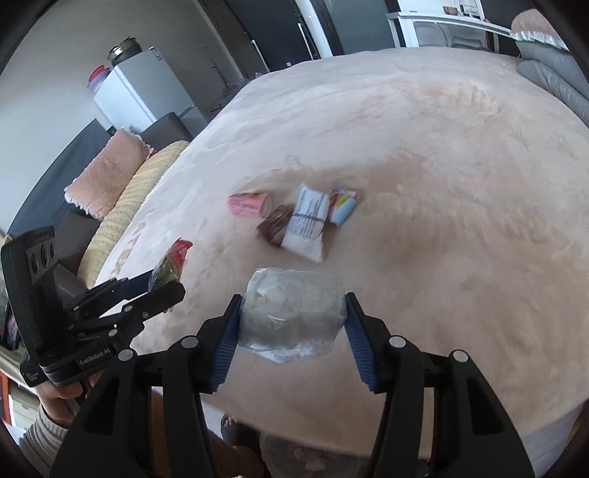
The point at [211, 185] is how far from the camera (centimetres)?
44.7cm
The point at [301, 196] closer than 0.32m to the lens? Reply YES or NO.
YES
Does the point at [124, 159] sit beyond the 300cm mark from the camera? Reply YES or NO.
NO
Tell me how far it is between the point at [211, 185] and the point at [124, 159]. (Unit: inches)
53.6in
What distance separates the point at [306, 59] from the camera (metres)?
1.448m
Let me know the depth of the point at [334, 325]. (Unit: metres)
0.097m
